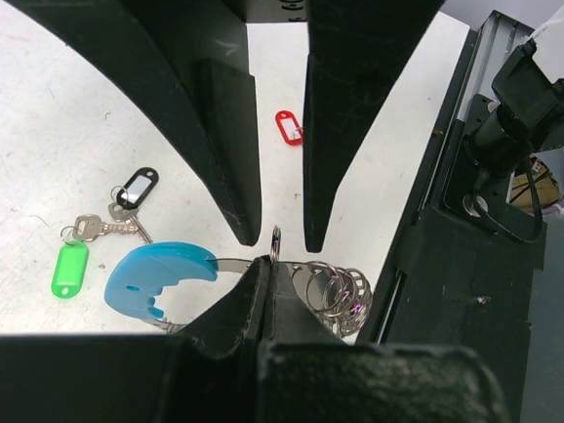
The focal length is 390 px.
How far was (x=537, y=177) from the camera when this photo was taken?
1.549ft

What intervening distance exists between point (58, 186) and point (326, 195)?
319mm

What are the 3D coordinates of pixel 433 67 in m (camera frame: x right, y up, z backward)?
(0.208, 0.196, -0.529)

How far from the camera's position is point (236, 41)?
11.3cm

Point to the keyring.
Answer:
[159, 277]

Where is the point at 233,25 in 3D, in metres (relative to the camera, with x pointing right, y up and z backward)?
(-0.014, 0.054, -0.113)

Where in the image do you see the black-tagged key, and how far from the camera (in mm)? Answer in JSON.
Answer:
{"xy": [138, 190], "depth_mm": 357}

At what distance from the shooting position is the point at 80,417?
2.9cm

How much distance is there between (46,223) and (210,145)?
29.6cm

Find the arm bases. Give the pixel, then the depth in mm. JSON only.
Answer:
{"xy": [481, 162], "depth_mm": 437}

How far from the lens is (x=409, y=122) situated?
0.47 meters

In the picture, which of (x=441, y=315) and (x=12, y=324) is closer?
(x=12, y=324)

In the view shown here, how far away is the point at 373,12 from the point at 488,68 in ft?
1.93

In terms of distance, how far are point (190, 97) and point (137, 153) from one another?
31.8cm

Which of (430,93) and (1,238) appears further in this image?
(430,93)

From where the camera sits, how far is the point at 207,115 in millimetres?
94

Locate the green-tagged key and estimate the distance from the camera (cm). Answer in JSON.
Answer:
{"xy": [69, 270], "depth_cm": 31.2}

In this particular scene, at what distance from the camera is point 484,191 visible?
42.9 cm

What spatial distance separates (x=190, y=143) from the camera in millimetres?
100

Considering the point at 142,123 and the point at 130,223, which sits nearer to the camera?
the point at 130,223

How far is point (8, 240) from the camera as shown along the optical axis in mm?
317
